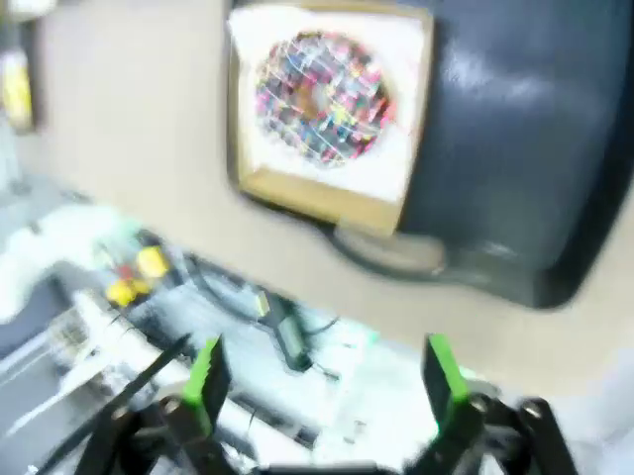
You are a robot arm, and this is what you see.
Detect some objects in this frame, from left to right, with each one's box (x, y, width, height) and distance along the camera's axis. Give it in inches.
- yellow plastic object: [106, 279, 45, 28]; 30.7 in
- yellow plastic object: [137, 245, 32, 34]; 27.5 in
- cardboard box: [228, 0, 206, 236]; 10.0 in
- sprinkled chocolate donut: [257, 33, 136, 134]; 7.9 in
- black tray: [315, 0, 319, 308]; 8.1 in

